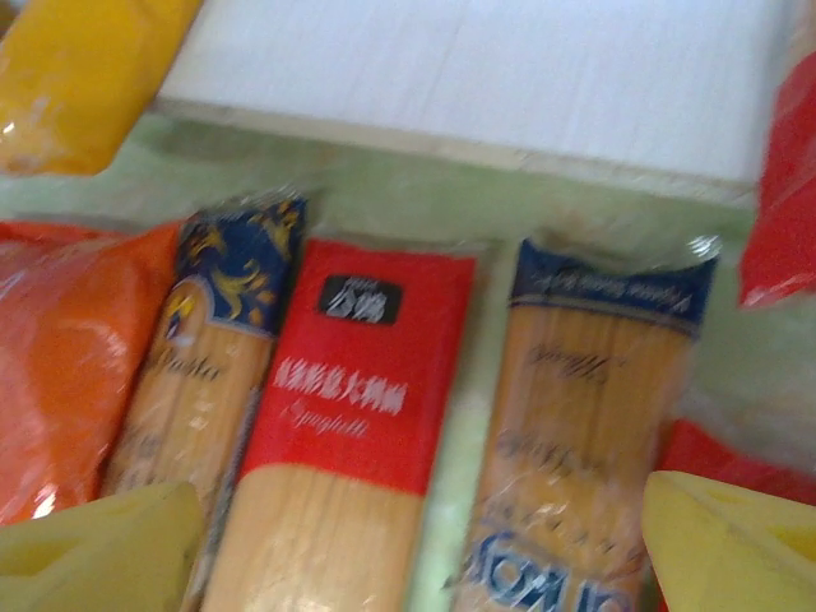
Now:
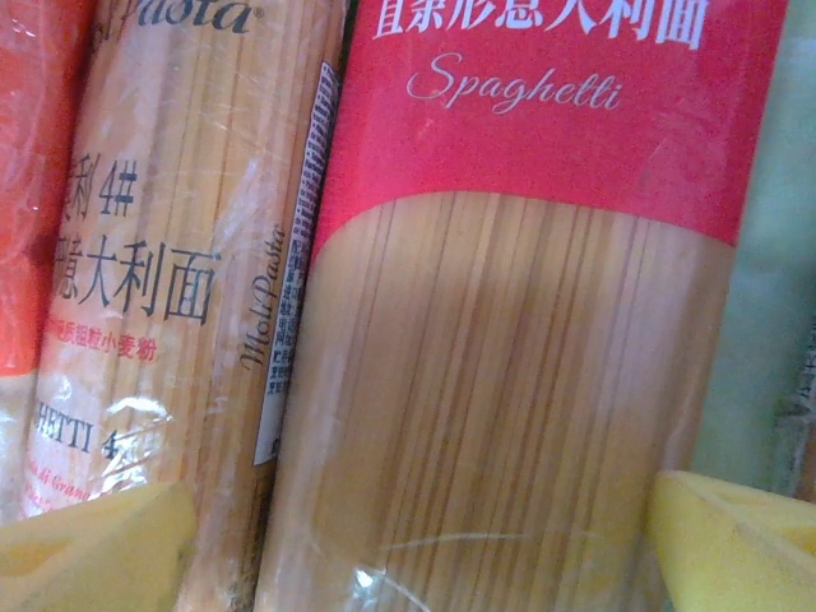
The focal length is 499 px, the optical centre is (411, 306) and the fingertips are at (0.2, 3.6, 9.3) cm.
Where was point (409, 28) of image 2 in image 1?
[285, 387]
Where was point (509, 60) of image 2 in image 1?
[322, 410]
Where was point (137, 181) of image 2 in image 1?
[155, 446]
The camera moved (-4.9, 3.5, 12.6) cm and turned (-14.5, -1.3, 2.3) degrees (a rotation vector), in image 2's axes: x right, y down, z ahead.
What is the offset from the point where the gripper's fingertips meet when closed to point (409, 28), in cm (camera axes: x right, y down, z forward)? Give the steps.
In image 1: (285, 387)
Lens distortion: small
Without the rotation = (285, 387) rotated by (14.5, 1.3, -2.3) degrees = (299, 265)
Parallax in y = 265 - 28 = 237 px
Pixels from centre = 265 - 306 = -41 px
Depth = (focal length · move down - pixels from centre · move ahead) / parallax = (499 · 3.5 - (-41) · 12.6) / 237 = (1746.5 - (-516.6)) / 237 = 2263.1 / 237 = 9.5 cm
Right of the camera = (x - centre x) · depth / focal length = (409 - 411) · 9.5 / 499 = 0.0 cm
Down from the camera = (y - centre y) · depth / focal length = (28 - 306) · 9.5 / 499 = -5.3 cm
From the fingertips = (right, down, depth) - fingertips = (0.0, -5.3, 9.5) - (0.2, 3.6, 9.3) = (-0.2, -8.9, 0.2) cm
If I closed now, would that point be between the fingertips? no
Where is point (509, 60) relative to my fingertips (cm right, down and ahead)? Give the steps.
In image 1: (322, 410)
Lens distortion: small
Without the rotation = (322, 410) rotated by (14.5, 1.3, -2.3) degrees = (337, 285)
Parallax in y = 285 - 60 = 225 px
Pixels from centre = 285 - 306 = -21 px
Depth = (focal length · move down - pixels from centre · move ahead) / parallax = (499 · 3.5 - (-21) · 12.6) / 225 = (1746.5 - (-264.6)) / 225 = 2011.1 / 225 = 8.9 cm
Right of the camera = (x - centre x) · depth / focal length = (509 - 411) · 8.9 / 499 = 1.7 cm
Down from the camera = (y - centre y) · depth / focal length = (60 - 306) · 8.9 / 499 = -4.4 cm
From the fingertips = (right, down, depth) - fingertips = (1.7, -4.4, 8.9) - (0.2, 3.6, 9.3) = (1.5, -8.0, -0.4) cm
If I closed now, would that point be between the fingertips? no
